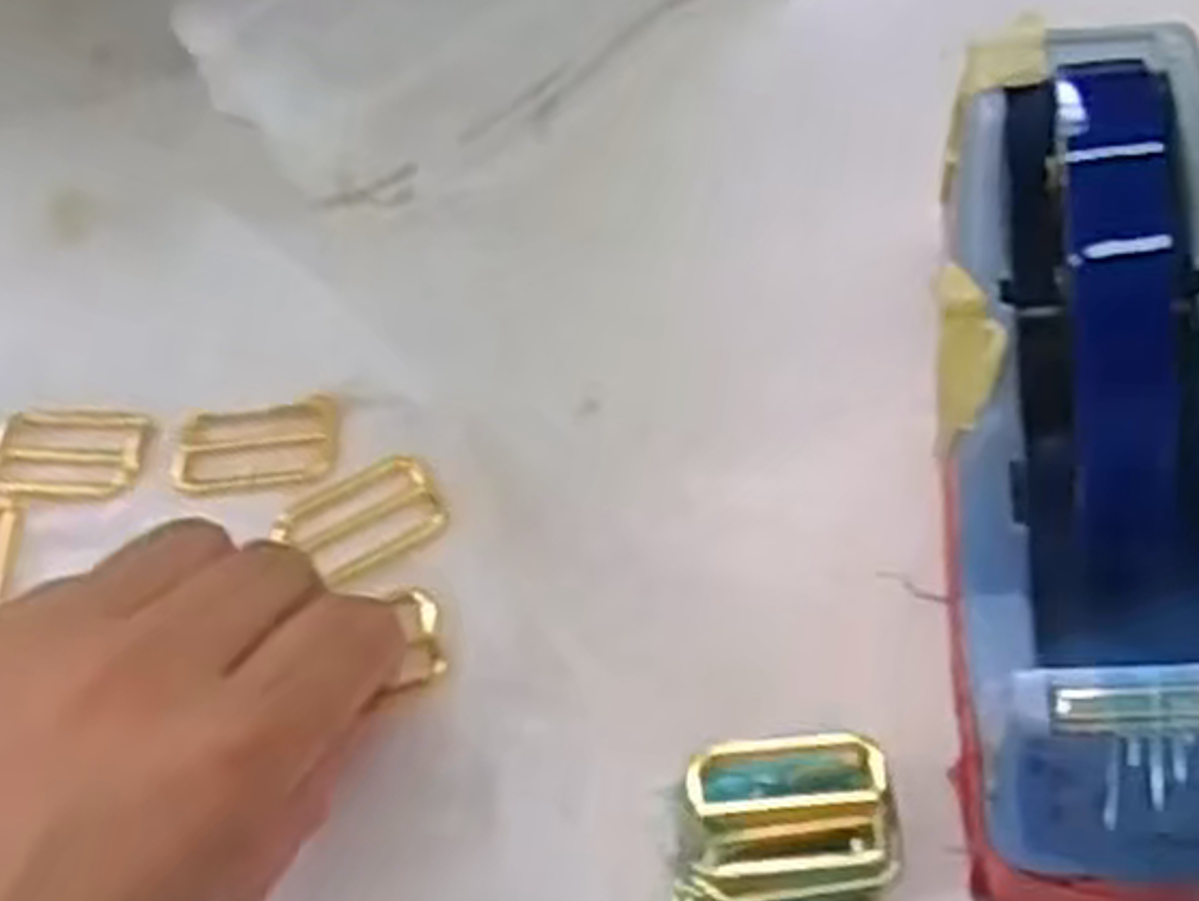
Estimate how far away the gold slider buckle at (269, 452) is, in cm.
45.6
